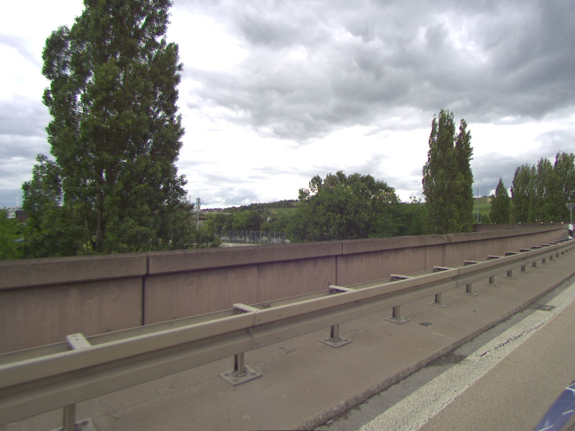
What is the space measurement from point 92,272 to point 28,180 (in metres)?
4.63

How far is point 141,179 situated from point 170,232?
352cm

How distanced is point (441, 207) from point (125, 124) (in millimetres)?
37389

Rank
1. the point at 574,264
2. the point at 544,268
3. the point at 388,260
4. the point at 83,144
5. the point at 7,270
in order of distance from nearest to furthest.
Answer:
the point at 7,270 → the point at 388,260 → the point at 544,268 → the point at 574,264 → the point at 83,144

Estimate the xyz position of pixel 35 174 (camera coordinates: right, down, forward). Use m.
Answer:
(-10.19, -1.61, 14.57)

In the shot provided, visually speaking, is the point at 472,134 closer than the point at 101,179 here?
No

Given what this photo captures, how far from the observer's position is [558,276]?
28.5 ft

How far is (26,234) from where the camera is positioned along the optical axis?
1389cm

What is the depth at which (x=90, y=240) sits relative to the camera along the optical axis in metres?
15.6

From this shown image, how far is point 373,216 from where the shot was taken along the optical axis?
146ft

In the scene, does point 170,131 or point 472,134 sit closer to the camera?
point 170,131

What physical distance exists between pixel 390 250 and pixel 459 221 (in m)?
39.3

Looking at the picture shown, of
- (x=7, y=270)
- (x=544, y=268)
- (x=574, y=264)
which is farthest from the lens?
(x=574, y=264)

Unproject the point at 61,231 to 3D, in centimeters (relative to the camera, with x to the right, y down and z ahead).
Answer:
(-796, 53, 1268)

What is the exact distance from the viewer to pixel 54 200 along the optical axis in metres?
13.0

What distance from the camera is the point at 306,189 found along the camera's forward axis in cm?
5410

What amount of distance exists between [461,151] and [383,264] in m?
42.2

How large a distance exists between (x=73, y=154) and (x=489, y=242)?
14.2m

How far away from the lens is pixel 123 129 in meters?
13.1

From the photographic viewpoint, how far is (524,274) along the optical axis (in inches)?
345

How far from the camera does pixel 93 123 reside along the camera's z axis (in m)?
12.5

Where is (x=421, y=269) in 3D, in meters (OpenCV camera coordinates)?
(2.80, 1.10, 7.45)

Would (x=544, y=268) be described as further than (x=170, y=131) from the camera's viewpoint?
No
